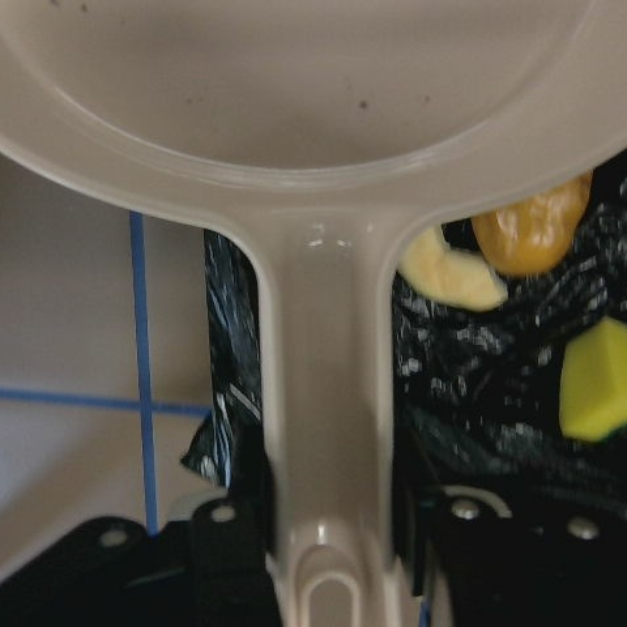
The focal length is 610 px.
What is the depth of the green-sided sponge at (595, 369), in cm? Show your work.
True size ≈ 7.0 cm
Opposite edges: (587, 331), (610, 433)
Apparent size = √((610 − 587)² + (433 − 331)²) = 105 px
Depth = focal length × true size ÷ apparent size = 610 × 7.0 ÷ 105 = 40.7 cm
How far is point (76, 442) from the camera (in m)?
0.515
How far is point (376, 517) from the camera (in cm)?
13.7
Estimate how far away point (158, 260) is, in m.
0.456
